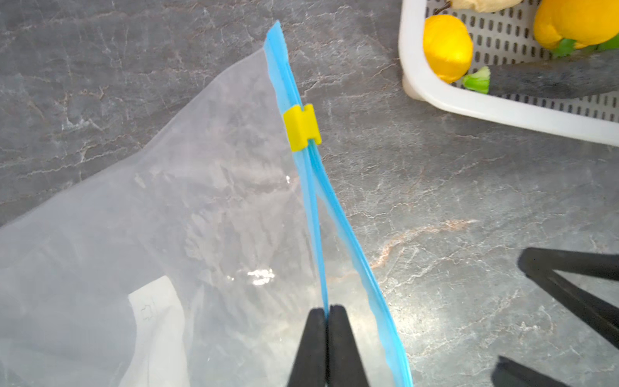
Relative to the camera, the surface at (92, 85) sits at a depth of 24.5 cm.
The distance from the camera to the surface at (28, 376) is 25.0 cm.
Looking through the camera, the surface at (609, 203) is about 26.0 cm away.
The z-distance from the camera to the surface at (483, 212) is 25.9 cm.
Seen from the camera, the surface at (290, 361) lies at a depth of 26.4 cm.
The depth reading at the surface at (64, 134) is 24.8 cm.
